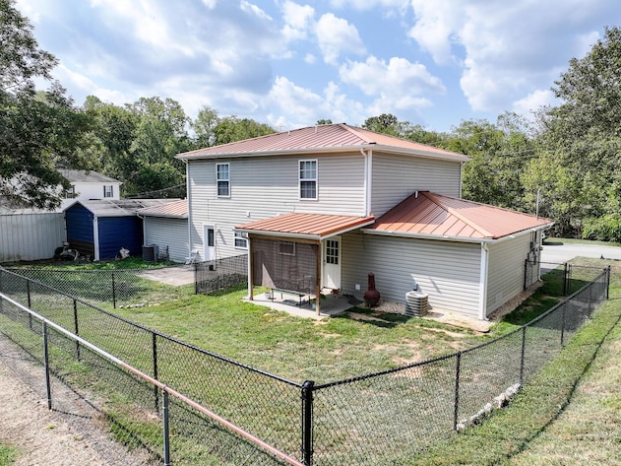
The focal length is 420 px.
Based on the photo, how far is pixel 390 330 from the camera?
9991mm

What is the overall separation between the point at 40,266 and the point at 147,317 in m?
11.1

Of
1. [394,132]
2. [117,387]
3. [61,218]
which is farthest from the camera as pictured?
[394,132]

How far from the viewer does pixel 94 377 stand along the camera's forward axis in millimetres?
6254

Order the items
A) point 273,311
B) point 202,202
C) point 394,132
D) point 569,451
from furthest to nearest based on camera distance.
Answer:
point 394,132 > point 202,202 > point 273,311 > point 569,451

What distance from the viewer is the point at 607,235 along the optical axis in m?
20.3

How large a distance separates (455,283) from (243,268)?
7628 mm

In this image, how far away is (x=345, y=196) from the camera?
13.3m

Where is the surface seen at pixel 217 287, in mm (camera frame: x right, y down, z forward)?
(-3160, 1826, 14308)

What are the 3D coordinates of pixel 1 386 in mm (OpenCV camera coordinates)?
(-4360, 2165, 5978)

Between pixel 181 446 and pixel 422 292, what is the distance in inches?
335

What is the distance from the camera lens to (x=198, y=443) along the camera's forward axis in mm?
4662

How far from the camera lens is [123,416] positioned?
517 cm

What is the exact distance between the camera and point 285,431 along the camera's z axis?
518 cm

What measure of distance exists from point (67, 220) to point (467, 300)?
64.2ft

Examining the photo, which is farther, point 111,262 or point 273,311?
point 111,262

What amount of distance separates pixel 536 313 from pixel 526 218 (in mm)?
4814

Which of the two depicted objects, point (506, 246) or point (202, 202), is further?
point (202, 202)

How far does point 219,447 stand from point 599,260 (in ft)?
73.1

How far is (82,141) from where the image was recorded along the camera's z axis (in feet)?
60.1

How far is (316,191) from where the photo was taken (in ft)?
46.3

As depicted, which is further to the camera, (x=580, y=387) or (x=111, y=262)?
(x=111, y=262)

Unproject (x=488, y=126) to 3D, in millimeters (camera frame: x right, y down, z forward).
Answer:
(18995, -11344, 45134)
